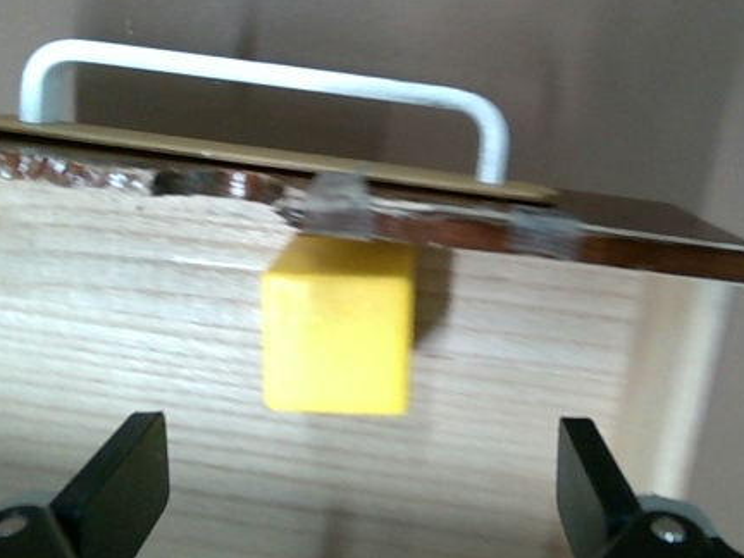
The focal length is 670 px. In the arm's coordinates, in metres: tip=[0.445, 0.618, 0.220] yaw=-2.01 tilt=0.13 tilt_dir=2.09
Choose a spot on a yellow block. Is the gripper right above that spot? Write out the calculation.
Yellow block: pixel (338, 345)
Going straight down, the gripper lands at: (390, 334)
Error right in the image: about -0.017 m
Error up in the image: about -0.004 m
Image right, in the arm's axes = (cos(yaw), sin(yaw)) = (cos(-2.01), sin(-2.01)) = (-0.425, -0.905)
Image up, in the arm's axes = (-sin(yaw), cos(yaw)) = (0.905, -0.425)
Move = error right * image right + error up * image up = -0.017 * (-0.425, -0.905) + (-0.004) * (0.905, -0.425) = (0.004, 0.017) m
Goal = tip + move = (0.445, 0.618) + (0.004, 0.017) = (0.449, 0.635) m
Distance to move = sqrt(0.004^2 + 0.017^2) = 0.017 m
Lined up (within 0.02 m)? 0.017 < 0.02, so yes
